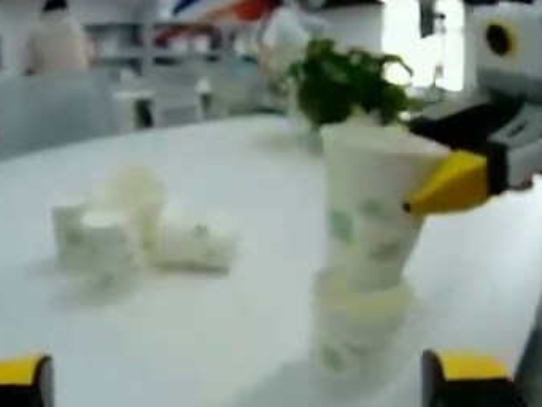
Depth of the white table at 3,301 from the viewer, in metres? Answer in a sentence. The white table at 3,301 lies at roughly 0.278 m from the camera.
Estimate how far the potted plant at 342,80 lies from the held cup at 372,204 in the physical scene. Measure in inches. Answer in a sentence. The 3D distance between the held cup at 372,204 and the potted plant at 342,80 comes to 25.6 in.
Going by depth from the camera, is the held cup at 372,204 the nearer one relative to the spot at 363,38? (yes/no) yes
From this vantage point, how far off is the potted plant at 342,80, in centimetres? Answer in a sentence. The potted plant at 342,80 sits 73.9 cm from the camera.
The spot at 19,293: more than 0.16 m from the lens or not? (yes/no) yes
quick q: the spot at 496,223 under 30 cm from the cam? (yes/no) no
